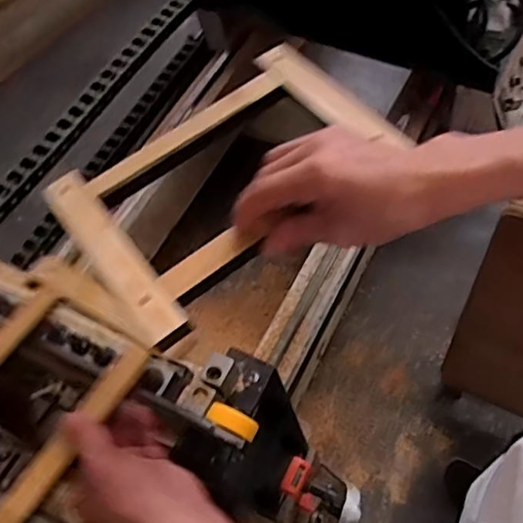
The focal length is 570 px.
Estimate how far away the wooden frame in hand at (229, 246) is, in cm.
44.6
